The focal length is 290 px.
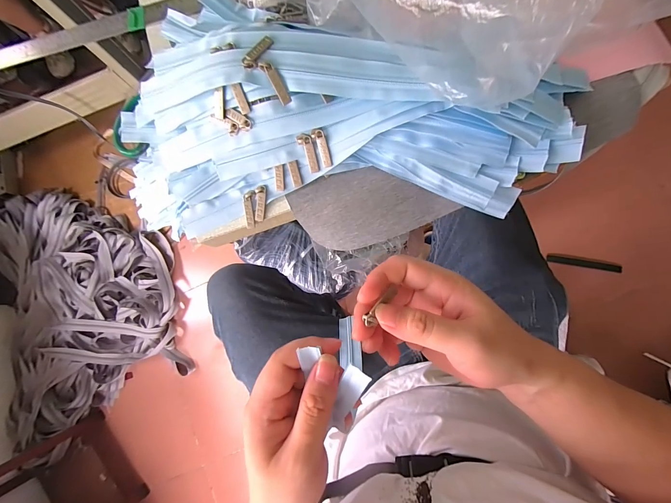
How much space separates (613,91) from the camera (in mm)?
286

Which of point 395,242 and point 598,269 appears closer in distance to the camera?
point 395,242

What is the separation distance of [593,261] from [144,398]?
1.589 meters

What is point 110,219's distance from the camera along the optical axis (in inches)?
44.17

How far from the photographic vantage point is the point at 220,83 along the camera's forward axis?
0.276 metres

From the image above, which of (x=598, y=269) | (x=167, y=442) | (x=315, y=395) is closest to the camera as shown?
(x=315, y=395)

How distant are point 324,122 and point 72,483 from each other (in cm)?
146.4

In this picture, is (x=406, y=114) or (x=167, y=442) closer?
(x=406, y=114)

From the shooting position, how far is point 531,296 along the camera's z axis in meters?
0.428

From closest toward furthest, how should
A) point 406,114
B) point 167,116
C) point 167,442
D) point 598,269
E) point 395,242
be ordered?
point 406,114 → point 167,116 → point 395,242 → point 598,269 → point 167,442

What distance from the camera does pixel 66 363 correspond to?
1.046 metres

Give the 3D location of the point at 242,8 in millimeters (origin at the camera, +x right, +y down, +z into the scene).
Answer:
(-108, -283, 342)

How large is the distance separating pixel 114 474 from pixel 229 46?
1.399 metres

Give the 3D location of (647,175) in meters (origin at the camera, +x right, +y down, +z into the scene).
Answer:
(1.011, -0.248, 0.951)

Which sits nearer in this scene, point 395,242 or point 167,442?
point 395,242

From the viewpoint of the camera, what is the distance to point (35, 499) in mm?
1007

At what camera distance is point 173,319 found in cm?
106.9

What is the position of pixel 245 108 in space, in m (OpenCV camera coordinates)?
(-0.088, -0.140, 0.288)

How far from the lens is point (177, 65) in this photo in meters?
0.296

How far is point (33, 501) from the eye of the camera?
1004 mm

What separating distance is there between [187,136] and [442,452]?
432 mm

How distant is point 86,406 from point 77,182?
99.9 centimetres

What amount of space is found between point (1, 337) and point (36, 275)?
30.4 cm
